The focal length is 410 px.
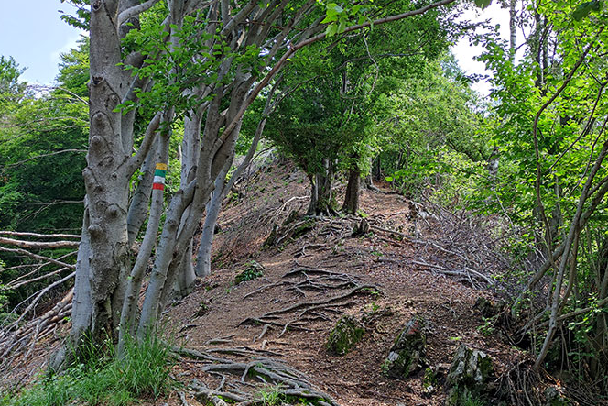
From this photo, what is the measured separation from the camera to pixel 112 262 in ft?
13.5

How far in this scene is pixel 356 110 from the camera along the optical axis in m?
11.0

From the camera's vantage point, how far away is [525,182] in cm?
473

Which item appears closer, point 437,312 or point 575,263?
point 575,263

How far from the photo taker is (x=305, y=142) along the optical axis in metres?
11.3

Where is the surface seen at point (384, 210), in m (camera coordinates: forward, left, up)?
(15.02, -2.93, -0.27)

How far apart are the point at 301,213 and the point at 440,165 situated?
875cm

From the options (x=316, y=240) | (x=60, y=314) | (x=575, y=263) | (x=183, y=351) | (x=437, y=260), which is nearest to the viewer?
(x=575, y=263)

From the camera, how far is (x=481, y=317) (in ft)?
17.8

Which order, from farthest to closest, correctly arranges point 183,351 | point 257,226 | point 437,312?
point 257,226, point 437,312, point 183,351

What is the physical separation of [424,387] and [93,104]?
459cm

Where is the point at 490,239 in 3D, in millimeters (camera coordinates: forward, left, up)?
(7292, -3305, -650)

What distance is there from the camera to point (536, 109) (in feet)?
15.2

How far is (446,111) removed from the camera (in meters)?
15.7

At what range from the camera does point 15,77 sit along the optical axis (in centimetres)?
2678

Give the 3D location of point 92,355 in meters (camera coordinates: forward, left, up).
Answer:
(3.81, 1.96, -1.41)

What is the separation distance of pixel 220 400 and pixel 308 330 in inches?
119

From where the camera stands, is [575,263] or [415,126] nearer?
[575,263]

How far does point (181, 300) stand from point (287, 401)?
6777 millimetres

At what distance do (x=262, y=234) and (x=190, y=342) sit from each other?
7.74 m

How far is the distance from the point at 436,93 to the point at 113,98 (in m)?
15.1

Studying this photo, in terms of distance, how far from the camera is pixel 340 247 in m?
10.2

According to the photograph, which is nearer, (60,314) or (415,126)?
(60,314)
